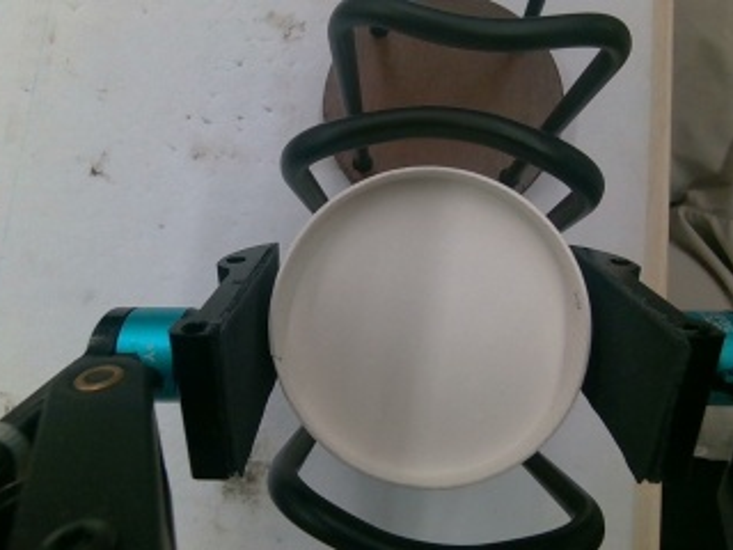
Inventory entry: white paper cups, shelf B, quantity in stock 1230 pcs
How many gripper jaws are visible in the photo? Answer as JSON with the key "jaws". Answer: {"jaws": 2}
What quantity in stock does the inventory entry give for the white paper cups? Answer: The inventory entry gives 1230 pcs in stock.
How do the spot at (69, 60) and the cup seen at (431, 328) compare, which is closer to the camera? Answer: cup seen at (431, 328)
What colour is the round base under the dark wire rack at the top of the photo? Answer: The round base is brown.
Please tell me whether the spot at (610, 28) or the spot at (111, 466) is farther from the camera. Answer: spot at (610, 28)
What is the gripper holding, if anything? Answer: The gripper is holding a round, white object with a raised rim, which looks like a cup.
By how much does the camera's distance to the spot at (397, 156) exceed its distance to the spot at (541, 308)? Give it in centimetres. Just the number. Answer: 13.3
